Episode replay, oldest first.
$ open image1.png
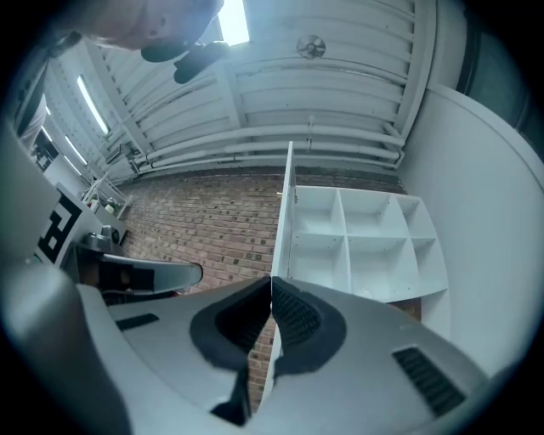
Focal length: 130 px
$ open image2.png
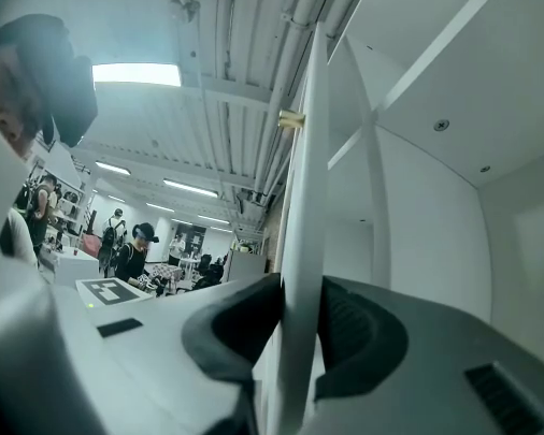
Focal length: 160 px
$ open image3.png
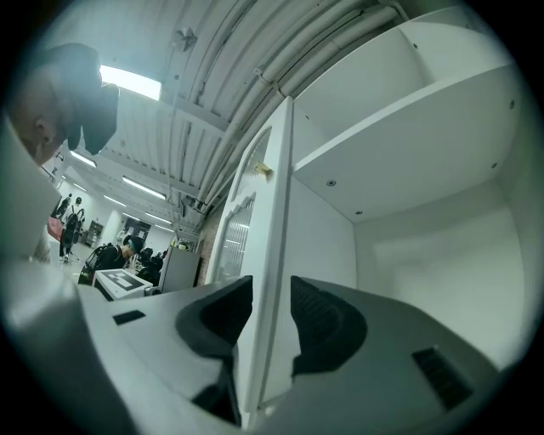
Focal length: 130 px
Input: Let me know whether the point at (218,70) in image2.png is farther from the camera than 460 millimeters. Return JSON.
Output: {"answer": true}
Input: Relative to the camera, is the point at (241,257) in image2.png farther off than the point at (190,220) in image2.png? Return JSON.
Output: {"answer": false}
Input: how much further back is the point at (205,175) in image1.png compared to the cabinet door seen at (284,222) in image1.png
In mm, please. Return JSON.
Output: {"answer_mm": 1145}
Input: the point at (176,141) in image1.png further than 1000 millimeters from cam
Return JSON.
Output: {"answer": true}
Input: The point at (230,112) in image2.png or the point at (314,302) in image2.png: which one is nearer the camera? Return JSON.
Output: {"answer": "point at (314,302) in image2.png"}
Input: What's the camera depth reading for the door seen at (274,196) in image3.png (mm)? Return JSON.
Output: {"answer_mm": 150}
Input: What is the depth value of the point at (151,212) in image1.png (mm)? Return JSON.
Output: {"answer_mm": 1282}
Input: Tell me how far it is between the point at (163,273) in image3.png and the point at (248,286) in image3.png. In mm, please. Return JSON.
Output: {"answer_mm": 2327}
